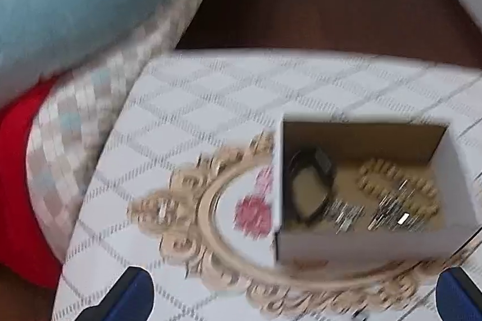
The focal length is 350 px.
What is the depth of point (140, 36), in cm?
51.3
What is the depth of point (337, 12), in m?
1.43
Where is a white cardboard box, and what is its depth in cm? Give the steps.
Location: (431, 146)
Endpoints: (377, 120), (380, 262)
Apparent size = √((380 - 377)² + (262 - 120)²) = 142 px
Physical size ≈ 13.6 cm
Depth = focal length × physical size / apparent size = 350 × 13.6 / 142 = 33.5 cm
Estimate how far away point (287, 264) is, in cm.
30.9
